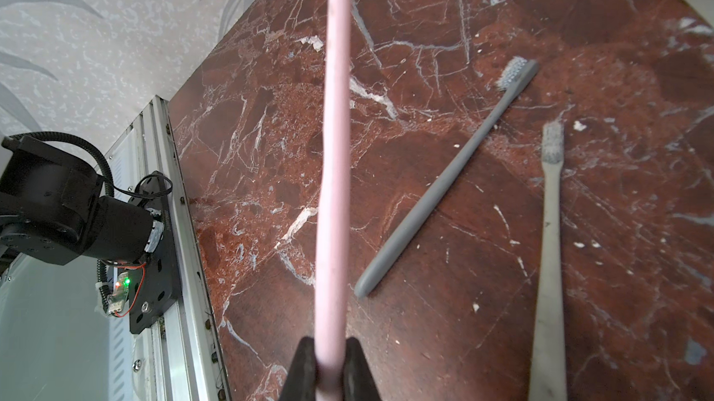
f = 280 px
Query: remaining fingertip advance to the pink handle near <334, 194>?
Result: I'd say 13 mm.
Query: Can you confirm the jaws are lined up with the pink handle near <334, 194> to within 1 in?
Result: no
